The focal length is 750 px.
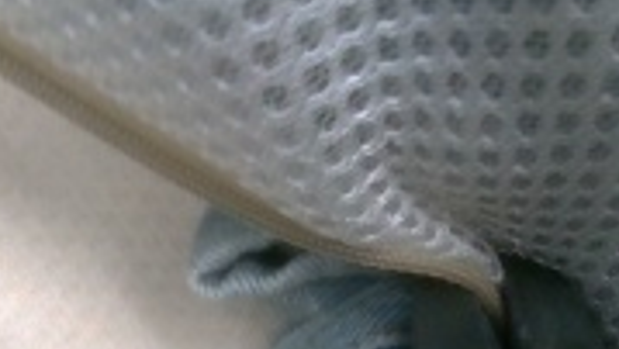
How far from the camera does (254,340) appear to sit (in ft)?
0.536

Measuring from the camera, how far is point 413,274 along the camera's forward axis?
10.9 cm

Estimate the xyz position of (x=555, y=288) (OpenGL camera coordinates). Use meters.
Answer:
(0.033, -0.015, -0.098)

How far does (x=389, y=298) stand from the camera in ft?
0.370

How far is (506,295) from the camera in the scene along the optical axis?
0.322ft

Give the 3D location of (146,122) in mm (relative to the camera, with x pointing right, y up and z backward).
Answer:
(-19, 6, -93)

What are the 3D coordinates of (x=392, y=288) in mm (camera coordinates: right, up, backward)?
(13, -17, -113)

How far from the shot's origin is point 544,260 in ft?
0.349

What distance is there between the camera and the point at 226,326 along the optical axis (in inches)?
6.49

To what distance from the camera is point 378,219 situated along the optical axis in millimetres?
96

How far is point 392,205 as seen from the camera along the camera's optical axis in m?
0.097

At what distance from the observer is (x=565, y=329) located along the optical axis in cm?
8.4
